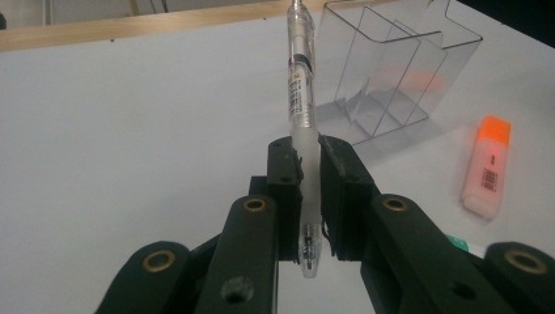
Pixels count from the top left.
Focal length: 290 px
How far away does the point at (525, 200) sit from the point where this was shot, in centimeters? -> 23.2 centimeters.
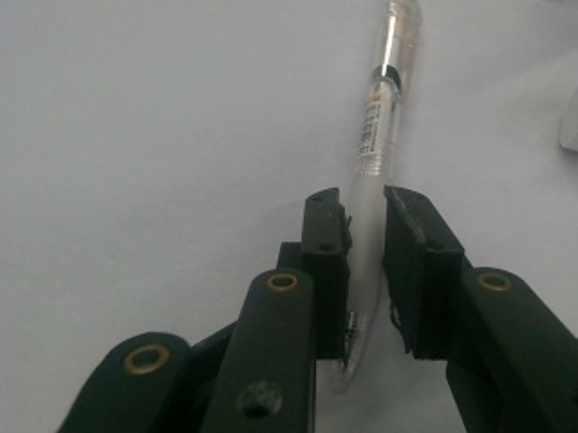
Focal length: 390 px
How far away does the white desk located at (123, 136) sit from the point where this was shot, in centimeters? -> 14.3 centimeters.
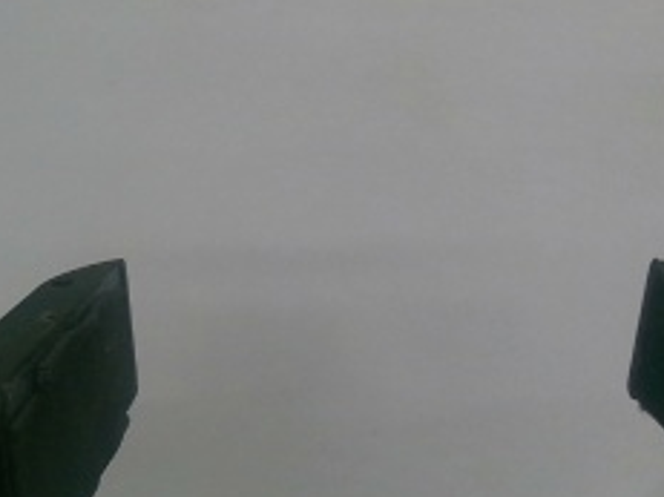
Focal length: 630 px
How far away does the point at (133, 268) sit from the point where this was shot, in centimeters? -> 18.5 centimeters.
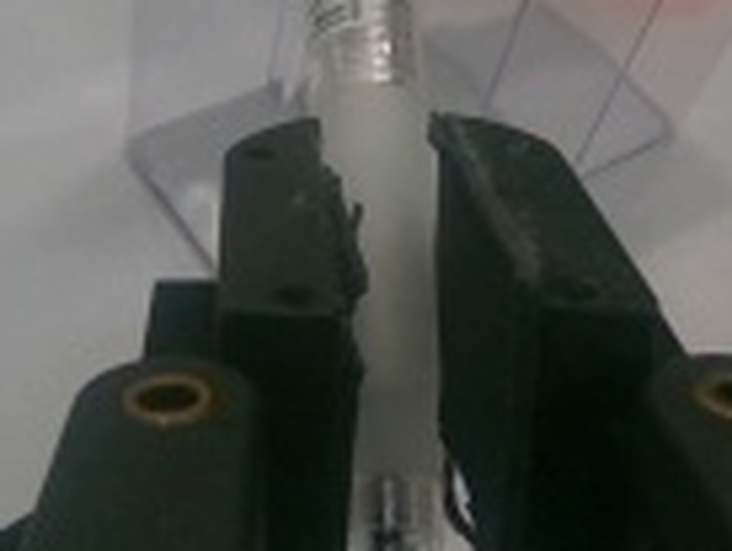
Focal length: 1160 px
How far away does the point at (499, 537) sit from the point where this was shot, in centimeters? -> 8.5 centimeters.
